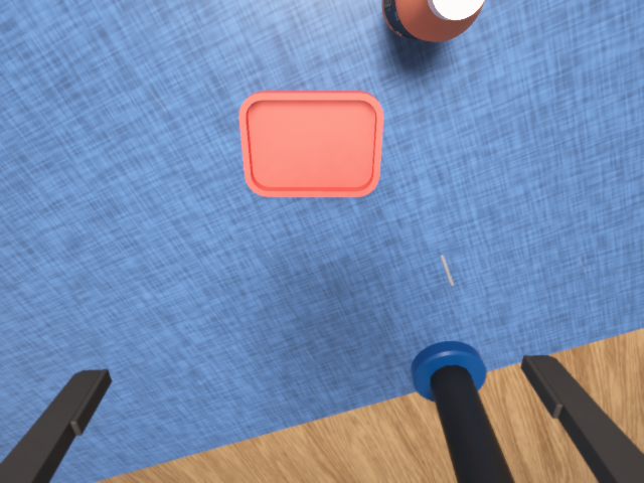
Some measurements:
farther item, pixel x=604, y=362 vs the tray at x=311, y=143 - Pixel x=604, y=362
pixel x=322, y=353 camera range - 50 cm
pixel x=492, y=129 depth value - 37 cm
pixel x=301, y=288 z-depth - 46 cm
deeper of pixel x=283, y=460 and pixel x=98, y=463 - Pixel x=283, y=460
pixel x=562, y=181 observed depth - 39 cm
